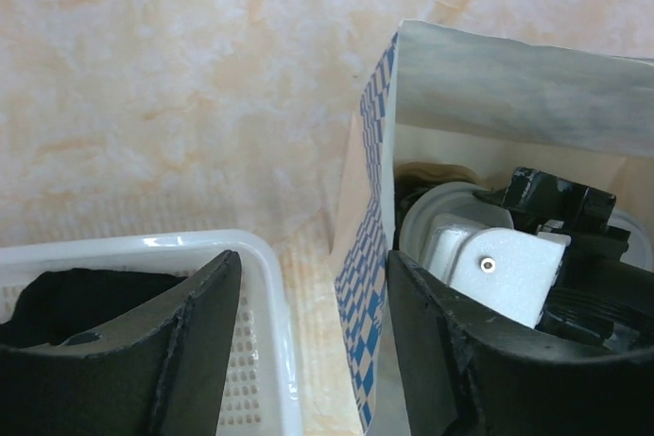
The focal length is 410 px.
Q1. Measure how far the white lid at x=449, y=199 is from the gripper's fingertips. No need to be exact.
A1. 191 millimeters.

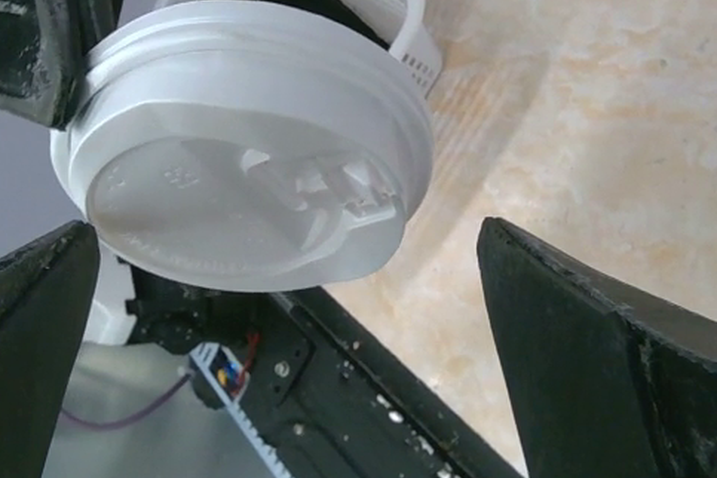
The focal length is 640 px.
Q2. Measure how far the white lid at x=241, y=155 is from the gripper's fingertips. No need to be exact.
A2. 29 millimeters.

